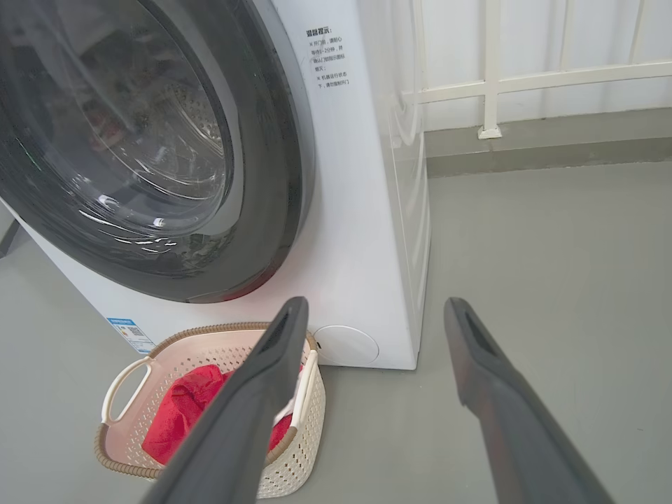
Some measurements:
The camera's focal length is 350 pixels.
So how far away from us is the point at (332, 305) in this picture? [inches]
18.1 inches.

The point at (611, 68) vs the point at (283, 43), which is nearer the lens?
The point at (283, 43).

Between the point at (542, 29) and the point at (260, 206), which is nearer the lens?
The point at (260, 206).

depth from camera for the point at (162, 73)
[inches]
13.7 inches.

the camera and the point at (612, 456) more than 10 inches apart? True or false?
True.

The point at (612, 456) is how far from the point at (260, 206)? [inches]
19.1 inches.

